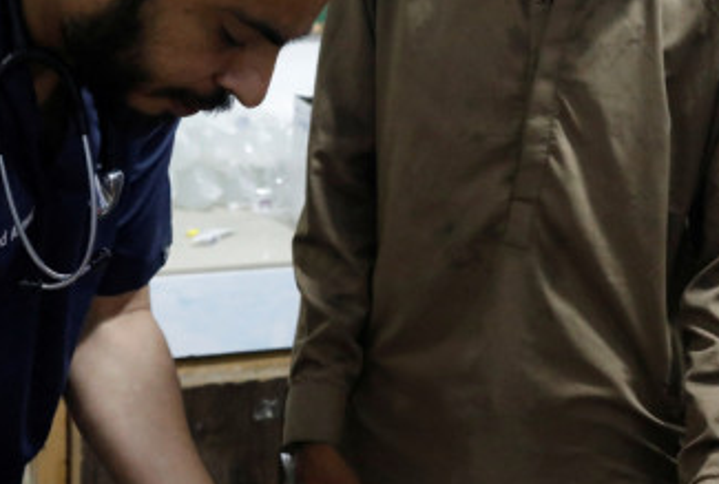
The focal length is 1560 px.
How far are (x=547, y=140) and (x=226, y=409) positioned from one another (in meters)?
1.15

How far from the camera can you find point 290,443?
6.87 feet

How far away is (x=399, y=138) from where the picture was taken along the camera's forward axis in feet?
6.74

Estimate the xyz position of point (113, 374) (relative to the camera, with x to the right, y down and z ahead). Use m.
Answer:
(-0.29, 0.16, 1.87)

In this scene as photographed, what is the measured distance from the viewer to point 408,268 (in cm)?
208

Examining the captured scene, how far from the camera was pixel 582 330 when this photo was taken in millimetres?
2046

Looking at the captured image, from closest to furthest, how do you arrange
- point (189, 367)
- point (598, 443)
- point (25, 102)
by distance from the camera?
point (25, 102), point (598, 443), point (189, 367)

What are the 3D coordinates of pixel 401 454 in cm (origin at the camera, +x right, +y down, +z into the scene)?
(6, 29, 215)

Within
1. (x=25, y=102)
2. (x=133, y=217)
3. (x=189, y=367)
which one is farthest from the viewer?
(x=189, y=367)

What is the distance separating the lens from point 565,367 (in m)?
2.06

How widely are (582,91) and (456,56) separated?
0.17m

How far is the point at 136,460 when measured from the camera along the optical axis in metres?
1.84

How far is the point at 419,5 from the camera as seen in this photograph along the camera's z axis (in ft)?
6.70

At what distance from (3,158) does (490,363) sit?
32.7 inches

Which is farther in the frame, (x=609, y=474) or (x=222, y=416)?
(x=222, y=416)

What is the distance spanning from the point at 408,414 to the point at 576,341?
261 mm

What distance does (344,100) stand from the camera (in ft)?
6.93

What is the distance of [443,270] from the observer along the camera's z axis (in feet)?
6.80

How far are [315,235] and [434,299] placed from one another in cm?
19

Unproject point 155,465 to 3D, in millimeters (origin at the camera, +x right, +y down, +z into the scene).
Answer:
(-237, 261, 1831)

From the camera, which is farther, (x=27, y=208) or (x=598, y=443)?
(x=598, y=443)

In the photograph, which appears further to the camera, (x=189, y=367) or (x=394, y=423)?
(x=189, y=367)

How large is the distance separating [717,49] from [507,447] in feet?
1.95
